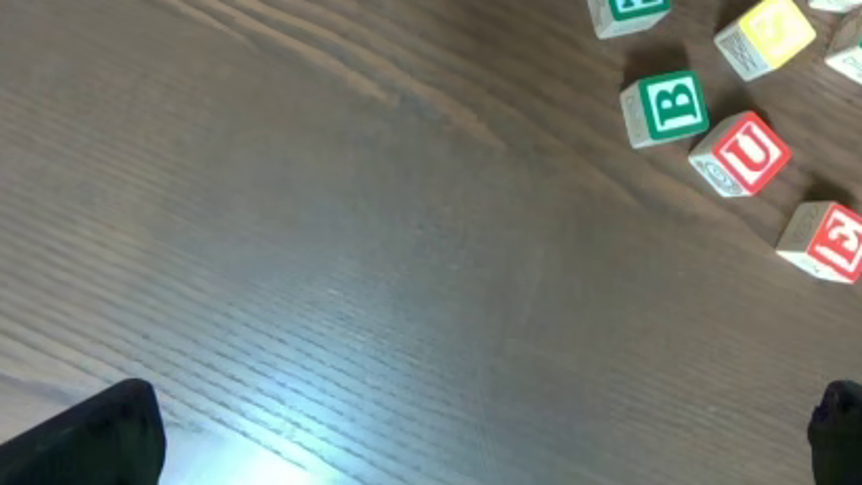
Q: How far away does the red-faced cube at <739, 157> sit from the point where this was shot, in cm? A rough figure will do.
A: 32 cm
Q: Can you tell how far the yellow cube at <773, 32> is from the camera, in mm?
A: 329 mm
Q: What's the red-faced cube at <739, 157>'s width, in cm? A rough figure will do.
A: 4 cm
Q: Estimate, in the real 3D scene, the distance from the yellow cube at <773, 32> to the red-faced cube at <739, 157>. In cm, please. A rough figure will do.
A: 6 cm
